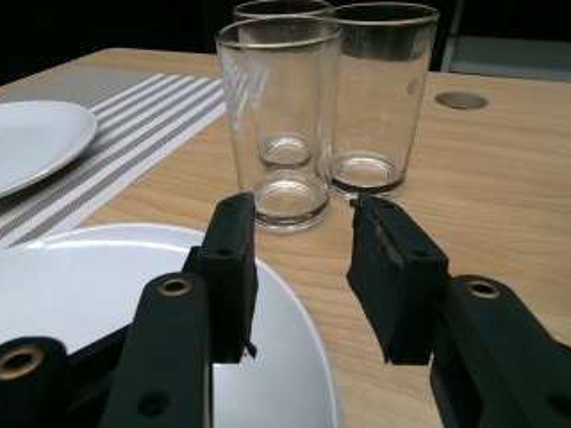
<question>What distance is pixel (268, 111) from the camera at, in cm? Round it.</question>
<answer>19 centimeters</answer>
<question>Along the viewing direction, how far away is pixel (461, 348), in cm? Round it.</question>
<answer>7 centimeters</answer>
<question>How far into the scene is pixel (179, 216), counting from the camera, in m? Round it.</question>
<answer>0.25 meters</answer>
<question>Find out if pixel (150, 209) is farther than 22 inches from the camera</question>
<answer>nope</answer>
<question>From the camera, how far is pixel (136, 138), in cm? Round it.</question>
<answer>35 centimeters</answer>
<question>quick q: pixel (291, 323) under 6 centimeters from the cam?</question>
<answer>nope</answer>
